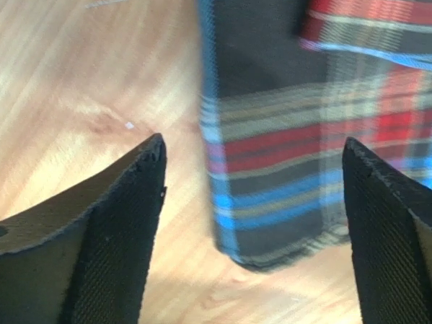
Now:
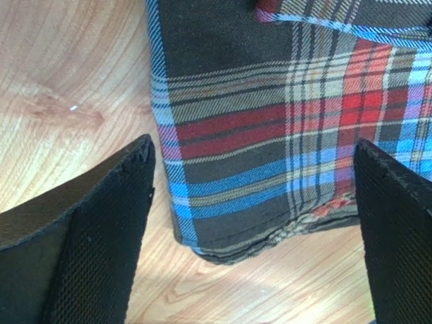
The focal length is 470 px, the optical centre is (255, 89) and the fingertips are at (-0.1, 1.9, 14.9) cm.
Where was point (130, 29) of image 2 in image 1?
[185, 57]
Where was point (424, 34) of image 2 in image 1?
out of view
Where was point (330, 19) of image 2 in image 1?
[366, 46]
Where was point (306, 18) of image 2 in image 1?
[343, 46]
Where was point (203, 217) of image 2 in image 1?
[244, 228]
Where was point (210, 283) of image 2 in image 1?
[245, 290]
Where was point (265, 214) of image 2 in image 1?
[300, 225]
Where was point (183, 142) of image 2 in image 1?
[228, 158]
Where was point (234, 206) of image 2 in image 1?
[273, 217]
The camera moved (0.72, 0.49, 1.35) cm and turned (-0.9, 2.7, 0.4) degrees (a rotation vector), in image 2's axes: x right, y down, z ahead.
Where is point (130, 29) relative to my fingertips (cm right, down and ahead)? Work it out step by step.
Match in image 1: (185, 57)
Lens distortion: small
Without the rotation = (185, 57) rotated by (0.9, -2.7, -0.4) degrees = (162, 50)
Disparity in x = 162 - 130 = 32 px
Pixels from centre = 162 - 255 = -93 px
Depth = (focal length * move right - pixels from centre * move ahead) / disparity = (470 * 0.72 - (-93) * 1.35) / 32 = (338.4 - (-125.55)) / 32 = 463.95 / 32 = 14.5 cm
Right of the camera = (x - centre x) * depth / focal length = (130 - 255) * 14.5 / 470 = -3.9 cm
Down from the camera = (y - centre y) * depth / focal length = (29 - 89) * 14.5 / 470 = -1.9 cm
From the fingertips = (right, down, depth) - fingertips = (-3.9, -1.9, 14.5) - (-0.1, 1.9, 14.9) = (-3.8, -3.8, -0.4) cm
Would closing now pinch that exact spot? no
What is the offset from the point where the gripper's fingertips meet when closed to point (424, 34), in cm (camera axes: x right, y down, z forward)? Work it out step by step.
Match in image 1: out of view, so can't triangulate
Estimated depth ≈ 16.0 cm
Right of the camera = (x - centre x) * depth / focal length = (424 - 255) * 16.0 / 470 = 5.8 cm
Down from the camera = (y - centre y) * depth / focal length = (34 - 89) * 16.0 / 470 = -1.9 cm
From the fingertips = (right, down, depth) - fingertips = (5.8, -1.9, 16.0) - (-0.1, 1.9, 14.9) = (5.9, -3.8, 1.1) cm
Would closing now pinch that exact spot? no
